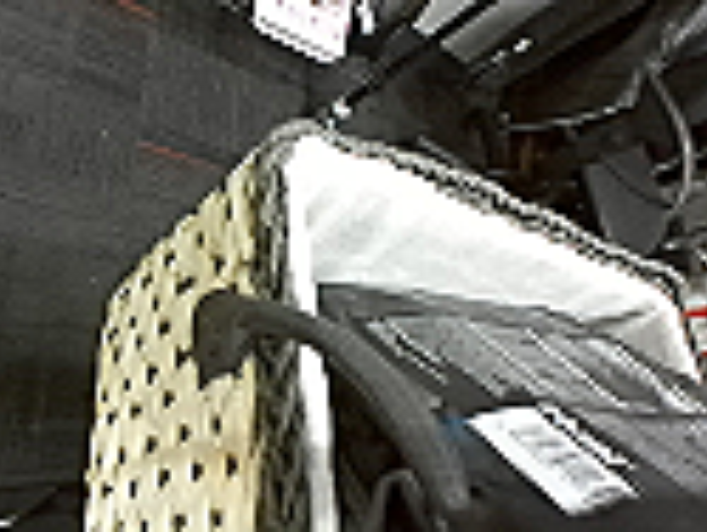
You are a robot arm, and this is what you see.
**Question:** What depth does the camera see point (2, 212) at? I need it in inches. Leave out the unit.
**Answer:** 26.2

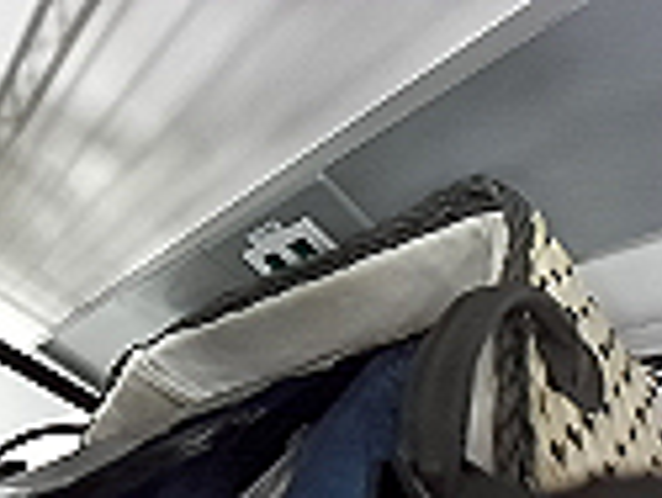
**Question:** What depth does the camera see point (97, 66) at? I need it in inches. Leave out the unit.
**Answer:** 12.1

